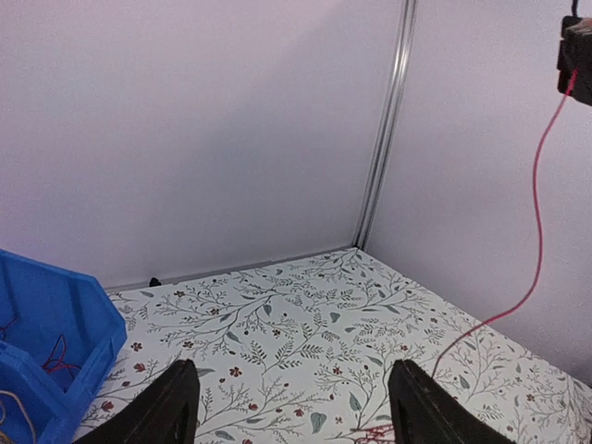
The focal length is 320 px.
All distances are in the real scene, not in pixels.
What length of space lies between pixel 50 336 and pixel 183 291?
0.244 meters

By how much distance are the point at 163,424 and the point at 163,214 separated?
49.8 centimetres

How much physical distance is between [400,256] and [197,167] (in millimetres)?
559

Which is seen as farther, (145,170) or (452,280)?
(452,280)

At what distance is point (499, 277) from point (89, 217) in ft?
2.650

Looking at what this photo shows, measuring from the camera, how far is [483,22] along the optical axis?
1.771 feet

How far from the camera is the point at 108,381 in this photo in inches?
12.06

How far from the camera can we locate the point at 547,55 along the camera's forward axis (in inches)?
17.61

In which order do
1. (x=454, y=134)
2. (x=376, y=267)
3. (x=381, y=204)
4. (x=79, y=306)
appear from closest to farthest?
(x=79, y=306), (x=454, y=134), (x=376, y=267), (x=381, y=204)

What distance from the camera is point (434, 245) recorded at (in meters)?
0.717

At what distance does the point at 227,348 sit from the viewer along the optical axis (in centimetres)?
41.7

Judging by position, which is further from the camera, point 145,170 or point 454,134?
point 454,134

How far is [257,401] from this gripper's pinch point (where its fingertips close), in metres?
0.301

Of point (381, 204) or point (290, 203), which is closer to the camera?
point (290, 203)

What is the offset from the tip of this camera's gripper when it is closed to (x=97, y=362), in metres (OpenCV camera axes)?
(-0.216, 0.107, 0.183)

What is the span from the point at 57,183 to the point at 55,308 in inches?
7.39

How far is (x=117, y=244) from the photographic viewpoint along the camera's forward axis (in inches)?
19.12

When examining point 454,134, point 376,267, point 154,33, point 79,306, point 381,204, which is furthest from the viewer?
point 381,204

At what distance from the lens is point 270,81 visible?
551mm

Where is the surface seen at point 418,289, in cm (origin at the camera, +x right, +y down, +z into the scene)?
(28.6, 16.4, 66.9)

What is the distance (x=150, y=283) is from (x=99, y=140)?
0.271 m

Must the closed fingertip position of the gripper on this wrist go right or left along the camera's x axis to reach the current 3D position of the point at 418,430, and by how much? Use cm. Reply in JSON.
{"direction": "right", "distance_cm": 3.5}

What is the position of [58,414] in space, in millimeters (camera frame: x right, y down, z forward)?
(-213, 179, 192)

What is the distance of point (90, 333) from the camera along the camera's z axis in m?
0.340

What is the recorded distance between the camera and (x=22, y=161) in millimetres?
339

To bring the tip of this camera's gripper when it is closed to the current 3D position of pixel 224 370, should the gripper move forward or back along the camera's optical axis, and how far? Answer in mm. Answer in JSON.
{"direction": "forward", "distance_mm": 282}

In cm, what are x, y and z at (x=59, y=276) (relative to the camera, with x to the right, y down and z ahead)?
(-28.9, 7.2, 31.3)
